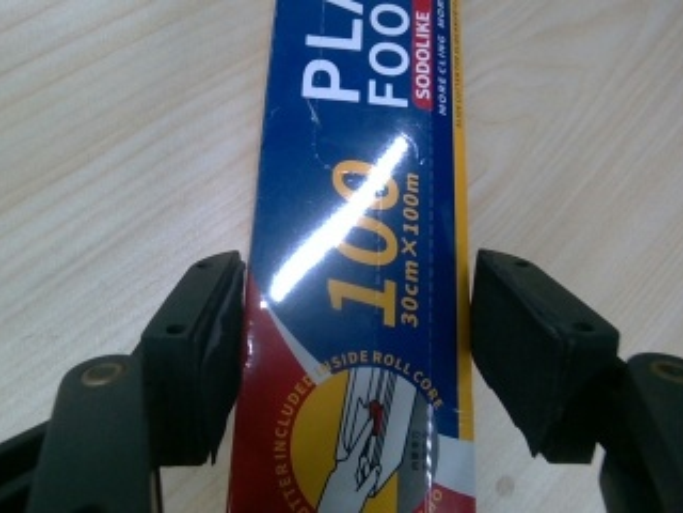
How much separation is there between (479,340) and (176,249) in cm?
9.6

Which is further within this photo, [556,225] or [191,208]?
[556,225]

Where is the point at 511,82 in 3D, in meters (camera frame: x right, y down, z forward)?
(0.068, -0.070, 0.191)

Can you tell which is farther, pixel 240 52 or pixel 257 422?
pixel 240 52

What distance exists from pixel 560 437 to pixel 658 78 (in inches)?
7.97

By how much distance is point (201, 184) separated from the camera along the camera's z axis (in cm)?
15.1

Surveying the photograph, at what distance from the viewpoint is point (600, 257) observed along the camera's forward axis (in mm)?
183

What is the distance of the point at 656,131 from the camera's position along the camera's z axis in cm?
20.4

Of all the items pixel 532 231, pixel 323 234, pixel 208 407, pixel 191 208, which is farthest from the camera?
pixel 532 231

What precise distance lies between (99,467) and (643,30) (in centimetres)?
26.4

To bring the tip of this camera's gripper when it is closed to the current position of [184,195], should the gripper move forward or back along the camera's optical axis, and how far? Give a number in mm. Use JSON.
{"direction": "forward", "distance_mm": 35}

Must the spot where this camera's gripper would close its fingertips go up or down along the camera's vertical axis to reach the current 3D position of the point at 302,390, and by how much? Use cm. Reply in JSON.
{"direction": "down", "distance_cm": 1.8}

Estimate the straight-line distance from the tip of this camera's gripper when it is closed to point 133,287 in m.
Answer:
0.07

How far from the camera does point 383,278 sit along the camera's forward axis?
0.318 ft

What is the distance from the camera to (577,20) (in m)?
0.21

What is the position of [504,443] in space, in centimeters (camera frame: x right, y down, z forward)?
(5.4, 6.2, 15.7)

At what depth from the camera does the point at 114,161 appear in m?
0.14

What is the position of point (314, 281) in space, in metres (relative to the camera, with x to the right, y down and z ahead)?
(-0.006, 0.005, 0.096)

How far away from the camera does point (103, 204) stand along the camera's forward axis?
0.14 m

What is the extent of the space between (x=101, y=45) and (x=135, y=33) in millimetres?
12

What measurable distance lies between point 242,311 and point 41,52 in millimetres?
124

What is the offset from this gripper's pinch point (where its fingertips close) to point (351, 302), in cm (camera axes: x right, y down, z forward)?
(-0.1, 0.2, -1.9)

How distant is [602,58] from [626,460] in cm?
19.5

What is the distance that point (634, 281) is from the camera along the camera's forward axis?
0.605 ft

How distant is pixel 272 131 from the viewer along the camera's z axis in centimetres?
11.1

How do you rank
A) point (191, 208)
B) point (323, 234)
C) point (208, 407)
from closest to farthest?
point (208, 407) → point (323, 234) → point (191, 208)

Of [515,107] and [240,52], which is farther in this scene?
[515,107]
